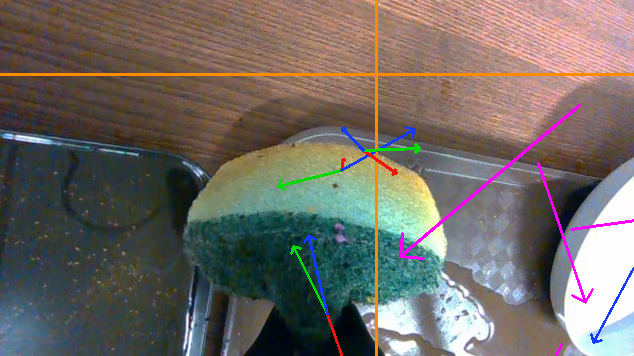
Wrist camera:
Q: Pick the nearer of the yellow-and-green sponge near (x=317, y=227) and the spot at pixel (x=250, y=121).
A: the yellow-and-green sponge near (x=317, y=227)
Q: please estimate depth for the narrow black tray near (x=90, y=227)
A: approximately 16.0cm
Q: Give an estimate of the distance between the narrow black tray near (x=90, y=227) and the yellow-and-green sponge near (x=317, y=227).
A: approximately 14.5cm
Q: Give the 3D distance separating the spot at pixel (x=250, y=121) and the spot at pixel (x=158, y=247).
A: approximately 8.3cm
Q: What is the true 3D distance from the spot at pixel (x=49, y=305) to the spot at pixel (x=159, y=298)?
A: approximately 5.1cm
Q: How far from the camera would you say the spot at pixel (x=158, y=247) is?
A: approximately 17.0cm
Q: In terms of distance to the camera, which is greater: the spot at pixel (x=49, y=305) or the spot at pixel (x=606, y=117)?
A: the spot at pixel (x=606, y=117)
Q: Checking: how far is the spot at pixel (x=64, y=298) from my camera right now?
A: approximately 16.1cm
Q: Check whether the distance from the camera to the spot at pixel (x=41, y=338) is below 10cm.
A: no
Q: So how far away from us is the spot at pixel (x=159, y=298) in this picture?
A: approximately 17.4cm
